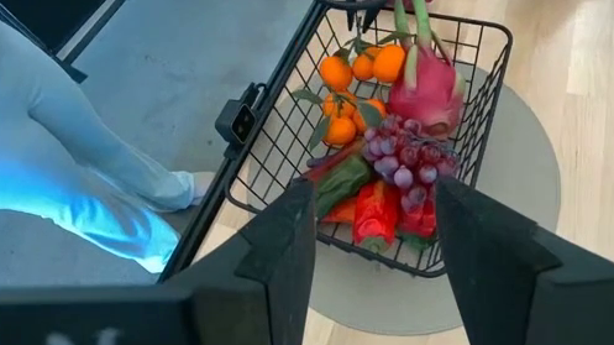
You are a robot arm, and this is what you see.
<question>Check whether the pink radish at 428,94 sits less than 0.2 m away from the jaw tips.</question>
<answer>No</answer>
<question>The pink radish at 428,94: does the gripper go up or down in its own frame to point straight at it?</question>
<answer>Down</answer>
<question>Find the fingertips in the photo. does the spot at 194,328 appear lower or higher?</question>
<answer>Lower</answer>
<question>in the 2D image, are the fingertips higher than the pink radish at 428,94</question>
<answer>No</answer>
